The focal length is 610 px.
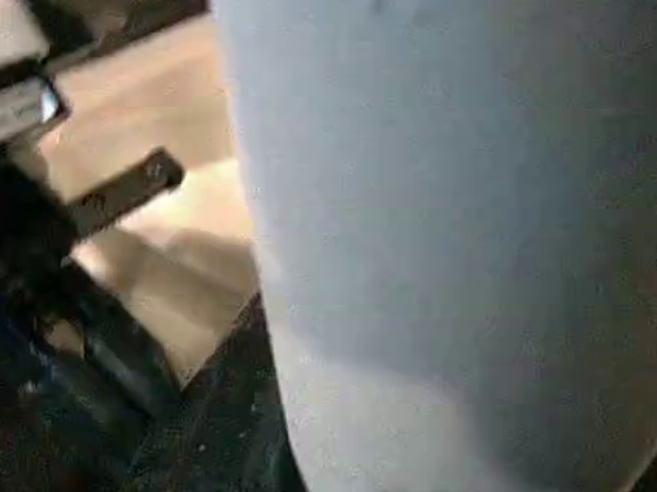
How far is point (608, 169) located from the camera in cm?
4.0

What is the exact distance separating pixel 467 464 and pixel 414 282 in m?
0.024

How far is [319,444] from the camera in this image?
7.0cm

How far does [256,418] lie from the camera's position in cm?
7.5

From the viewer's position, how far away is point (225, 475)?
0.068 metres

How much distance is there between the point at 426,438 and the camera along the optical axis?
0.060m

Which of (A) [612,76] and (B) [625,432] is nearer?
(A) [612,76]

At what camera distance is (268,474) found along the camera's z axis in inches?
2.77

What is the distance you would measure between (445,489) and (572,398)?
0.019 m

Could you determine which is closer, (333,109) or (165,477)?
(333,109)

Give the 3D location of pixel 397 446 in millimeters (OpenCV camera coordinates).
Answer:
(7, 21, 62)

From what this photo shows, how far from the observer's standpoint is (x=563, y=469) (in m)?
0.061

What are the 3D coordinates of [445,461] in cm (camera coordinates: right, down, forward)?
(1.2, 2.2, 6.1)

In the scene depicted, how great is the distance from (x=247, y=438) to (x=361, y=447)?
15 millimetres

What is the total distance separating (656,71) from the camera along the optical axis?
0.036 metres

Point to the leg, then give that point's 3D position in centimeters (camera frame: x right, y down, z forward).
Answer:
(479, 223), at (1.1, -0.2, 4.4)

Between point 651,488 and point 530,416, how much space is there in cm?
2.8
